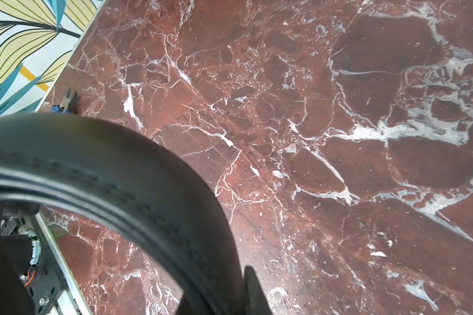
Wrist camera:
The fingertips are 19.8 cm off the work surface.
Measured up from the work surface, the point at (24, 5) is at 7.7 cm.
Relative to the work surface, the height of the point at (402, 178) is 0.0 cm.
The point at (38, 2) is 6.1 cm above the work surface.
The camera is 29.4 cm above the work surface.
